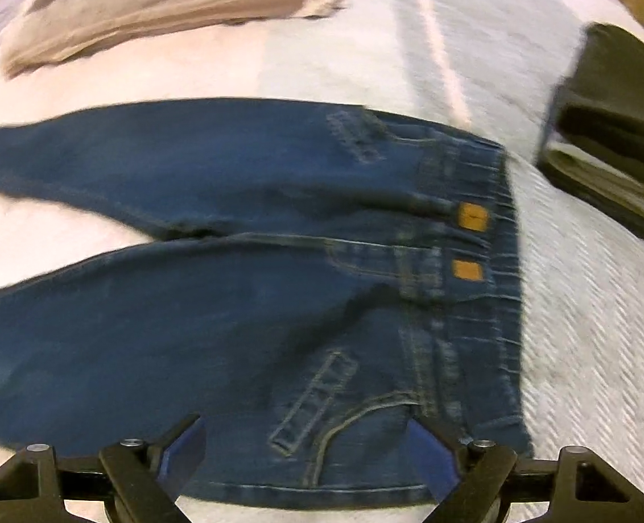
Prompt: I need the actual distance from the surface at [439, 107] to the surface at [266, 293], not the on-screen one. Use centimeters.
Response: Close to 33.1 cm.

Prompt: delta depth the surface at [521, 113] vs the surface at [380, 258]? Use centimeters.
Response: By about 11.7 cm.

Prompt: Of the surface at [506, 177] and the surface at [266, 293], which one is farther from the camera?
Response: That's the surface at [506, 177].

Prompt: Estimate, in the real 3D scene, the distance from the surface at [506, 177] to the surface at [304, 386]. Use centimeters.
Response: Somewhere around 30.7 cm.

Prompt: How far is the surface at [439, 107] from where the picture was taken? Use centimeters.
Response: 50.0 cm, roughly.

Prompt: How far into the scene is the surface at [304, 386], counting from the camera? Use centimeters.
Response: Around 31.7 cm.

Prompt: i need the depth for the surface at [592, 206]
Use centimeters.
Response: 41.0 cm or so.

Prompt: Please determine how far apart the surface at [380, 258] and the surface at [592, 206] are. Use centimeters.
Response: roughly 26.9 cm

